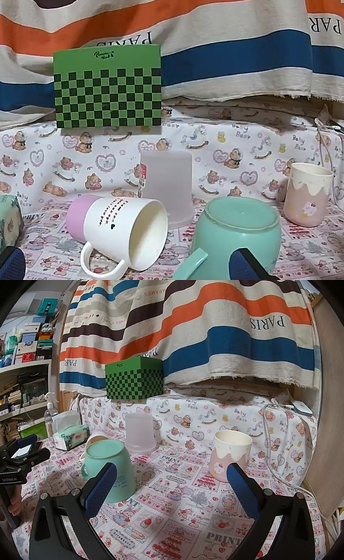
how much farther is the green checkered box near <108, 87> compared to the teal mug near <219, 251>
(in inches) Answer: The depth of the green checkered box near <108, 87> exceeds that of the teal mug near <219, 251> by 7.6 in.
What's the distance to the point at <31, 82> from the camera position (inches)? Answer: The point at <31, 82> lies at roughly 16.0 in from the camera.
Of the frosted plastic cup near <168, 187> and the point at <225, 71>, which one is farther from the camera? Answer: Comparing how far the point at <225, 71> and the frosted plastic cup near <168, 187> are from the camera, the farther is the point at <225, 71>.
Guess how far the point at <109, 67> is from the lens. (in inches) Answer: The point at <109, 67> lies at roughly 14.2 in from the camera.
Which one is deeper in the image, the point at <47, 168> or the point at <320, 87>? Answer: Of the point at <320, 87> and the point at <47, 168>, the one with the larger depth is the point at <320, 87>.
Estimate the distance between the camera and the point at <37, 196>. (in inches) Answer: From the lens, the point at <37, 196> is about 15.6 in away.
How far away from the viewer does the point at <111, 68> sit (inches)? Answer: The point at <111, 68> appears at a camera distance of 14.3 in.
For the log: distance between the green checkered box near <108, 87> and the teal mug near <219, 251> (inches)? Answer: Going straight from the green checkered box near <108, 87> to the teal mug near <219, 251> covers 11.5 in.
